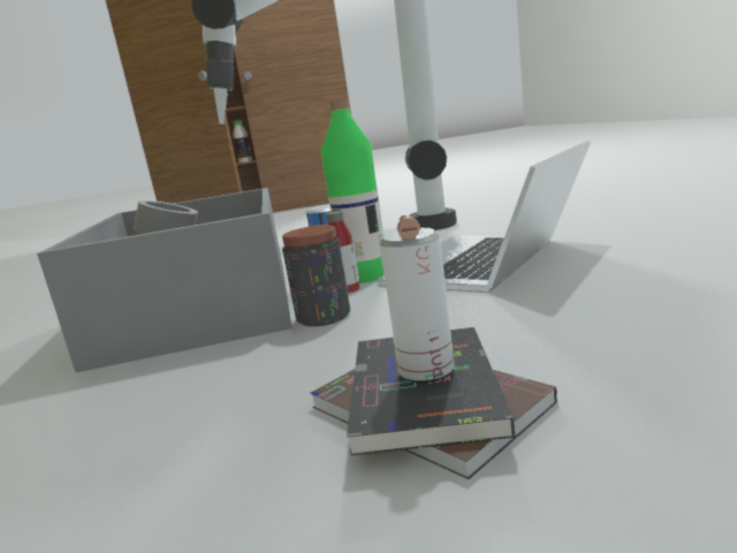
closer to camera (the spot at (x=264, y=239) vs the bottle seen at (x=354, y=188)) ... The spot at (x=264, y=239).
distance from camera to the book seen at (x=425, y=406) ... 453 mm.
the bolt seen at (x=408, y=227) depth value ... 450 mm.
